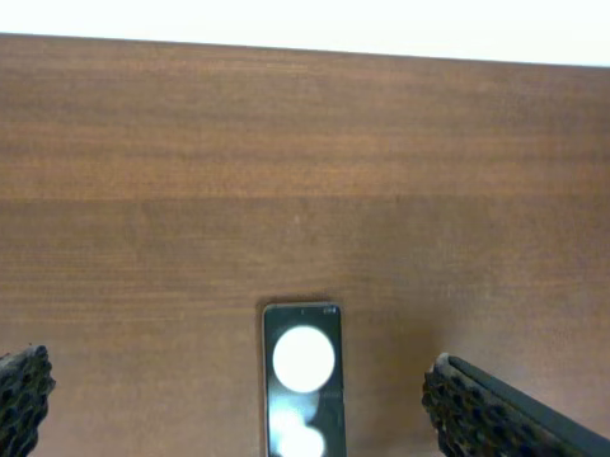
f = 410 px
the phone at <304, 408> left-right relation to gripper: right
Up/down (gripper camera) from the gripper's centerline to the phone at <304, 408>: down
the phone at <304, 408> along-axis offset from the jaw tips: 0.183 m
